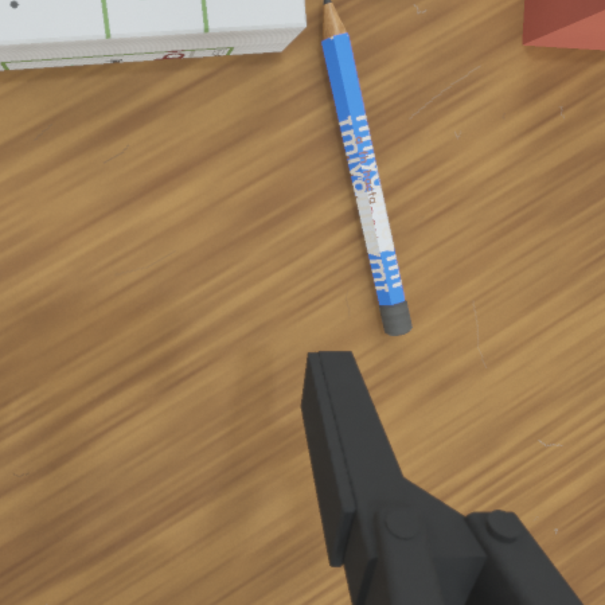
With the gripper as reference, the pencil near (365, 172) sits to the right.
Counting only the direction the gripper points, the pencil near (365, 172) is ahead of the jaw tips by 8 cm.
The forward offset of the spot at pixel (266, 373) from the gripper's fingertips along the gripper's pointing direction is 5 cm.
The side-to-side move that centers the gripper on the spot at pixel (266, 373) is 3 cm right.
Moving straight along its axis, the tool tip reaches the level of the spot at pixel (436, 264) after 7 cm.
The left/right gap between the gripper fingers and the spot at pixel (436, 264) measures 9 cm right.
